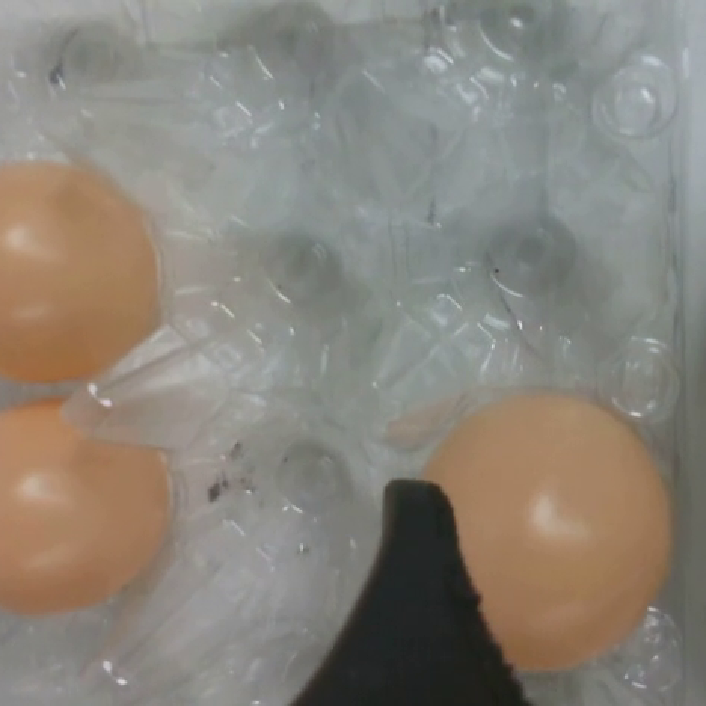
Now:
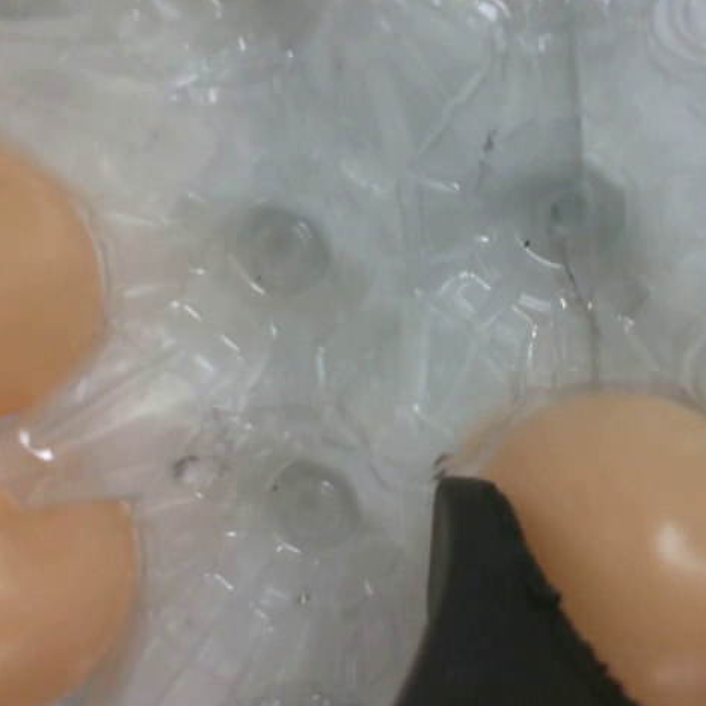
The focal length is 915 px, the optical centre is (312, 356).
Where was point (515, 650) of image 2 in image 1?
on the gripper
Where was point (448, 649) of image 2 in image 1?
on the gripper
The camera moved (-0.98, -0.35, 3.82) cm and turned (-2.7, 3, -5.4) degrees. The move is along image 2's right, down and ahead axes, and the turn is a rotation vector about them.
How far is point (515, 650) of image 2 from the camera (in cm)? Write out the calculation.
Same point in image 1: it moves with the camera, so can't triangulate
Depth by eye ≈ 7.3 cm
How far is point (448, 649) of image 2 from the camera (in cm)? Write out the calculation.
Same point in image 1: it moves with the camera, so can't triangulate
Depth by eye ≈ 7.3 cm
